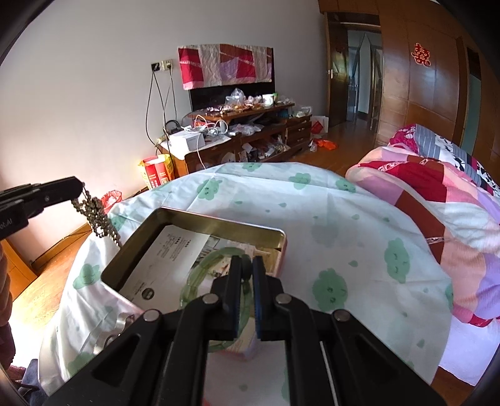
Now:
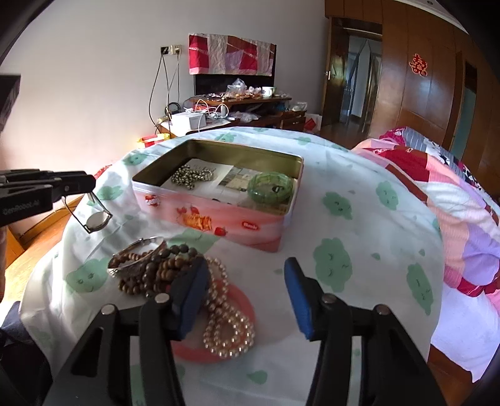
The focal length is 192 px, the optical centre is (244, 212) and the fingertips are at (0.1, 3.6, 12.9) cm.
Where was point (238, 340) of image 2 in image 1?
out of view
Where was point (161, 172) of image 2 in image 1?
[133, 252]
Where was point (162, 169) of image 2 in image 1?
[134, 247]
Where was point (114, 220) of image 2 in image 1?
[96, 311]
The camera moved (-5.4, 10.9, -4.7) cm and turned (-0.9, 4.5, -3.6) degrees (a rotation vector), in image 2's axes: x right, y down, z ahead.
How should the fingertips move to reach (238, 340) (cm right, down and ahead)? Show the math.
Match in image 1: out of view, so can't triangulate
Estimated depth ~ 11.0 cm
Right of the camera ~ -0.4 cm
Down from the camera ~ 8.7 cm
Offset = (right, down, depth) - fingertips = (-0.4, 8.7, 11.0) - (0.1, 3.6, 12.9) = (-0.5, 5.1, -1.9) cm
Between the fingers? no
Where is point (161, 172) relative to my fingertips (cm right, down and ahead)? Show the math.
Match in image 1: (133, 252)
Lens distortion: too large to triangulate
Estimated depth ~ 27.2 cm
Right of the camera ~ -12.8 cm
Down from the camera ~ -6.2 cm
Offset = (right, down, depth) - fingertips = (-12.8, -6.2, 27.2) - (0.1, 3.6, 12.9) = (-12.9, -9.8, 14.3) cm
Between the fingers? no
